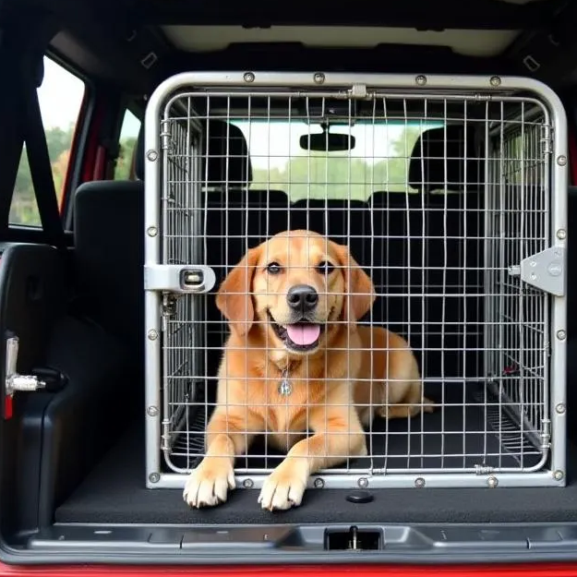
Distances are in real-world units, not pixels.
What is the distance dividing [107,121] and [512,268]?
2.55 meters

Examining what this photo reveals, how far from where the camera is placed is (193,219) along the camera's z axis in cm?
276

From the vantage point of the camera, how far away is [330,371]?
287 centimetres

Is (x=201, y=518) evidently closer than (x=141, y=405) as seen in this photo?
Yes

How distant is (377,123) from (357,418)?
135 centimetres

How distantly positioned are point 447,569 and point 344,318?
1.14 metres

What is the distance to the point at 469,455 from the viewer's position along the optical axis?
96.0 inches

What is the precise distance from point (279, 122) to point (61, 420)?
6.73 feet

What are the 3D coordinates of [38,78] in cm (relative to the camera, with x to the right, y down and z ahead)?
(-80, -68, 258)

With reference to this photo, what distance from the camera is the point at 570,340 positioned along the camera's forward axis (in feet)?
9.72

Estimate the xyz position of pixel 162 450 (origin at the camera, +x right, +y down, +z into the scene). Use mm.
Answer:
(-377, 487, 2401)

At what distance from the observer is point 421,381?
296cm

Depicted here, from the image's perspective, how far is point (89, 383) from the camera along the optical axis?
2448 mm

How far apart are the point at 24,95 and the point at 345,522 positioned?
5.29ft

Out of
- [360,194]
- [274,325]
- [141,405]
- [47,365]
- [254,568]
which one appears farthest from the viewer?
[360,194]

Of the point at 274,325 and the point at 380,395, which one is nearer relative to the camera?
the point at 274,325

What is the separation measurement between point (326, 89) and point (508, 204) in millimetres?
1317

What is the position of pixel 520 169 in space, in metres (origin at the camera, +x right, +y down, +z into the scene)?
(0.82, -0.42, 2.75)

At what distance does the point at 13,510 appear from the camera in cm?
197

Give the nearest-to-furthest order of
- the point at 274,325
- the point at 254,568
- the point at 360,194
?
the point at 254,568
the point at 274,325
the point at 360,194

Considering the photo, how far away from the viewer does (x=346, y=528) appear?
2.01 meters

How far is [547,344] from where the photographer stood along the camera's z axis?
2411 millimetres

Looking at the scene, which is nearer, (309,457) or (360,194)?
(309,457)
